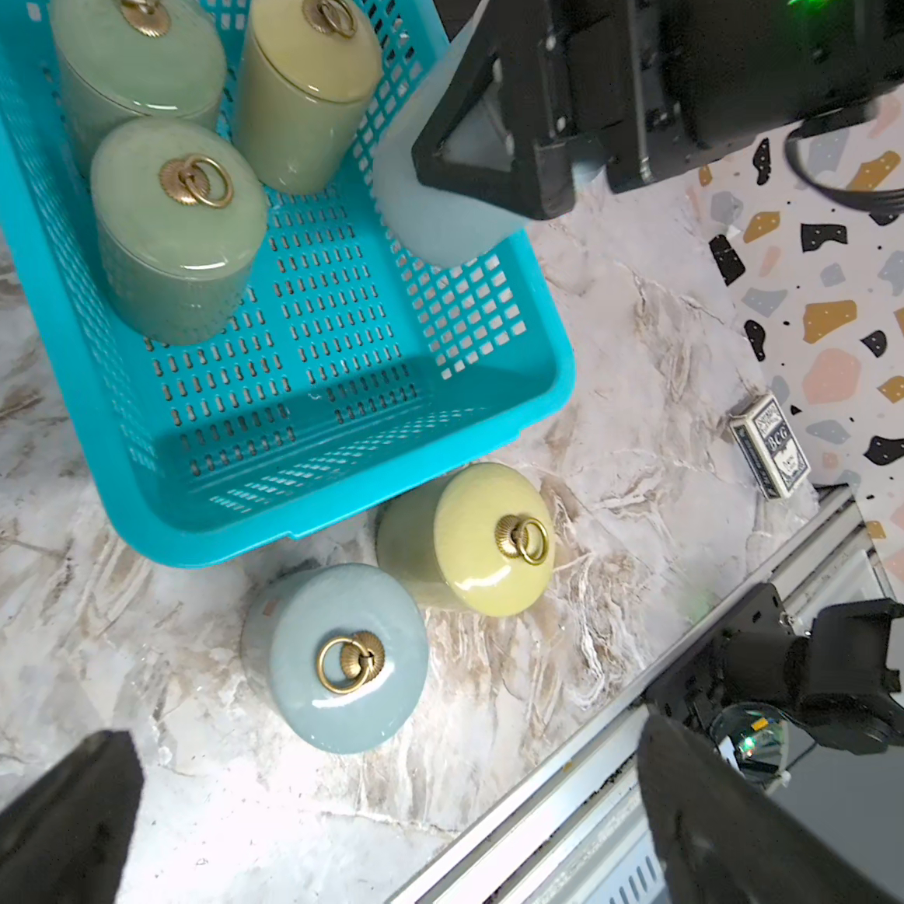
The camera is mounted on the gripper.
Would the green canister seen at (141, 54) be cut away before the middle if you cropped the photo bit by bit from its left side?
yes
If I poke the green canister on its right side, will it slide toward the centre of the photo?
no
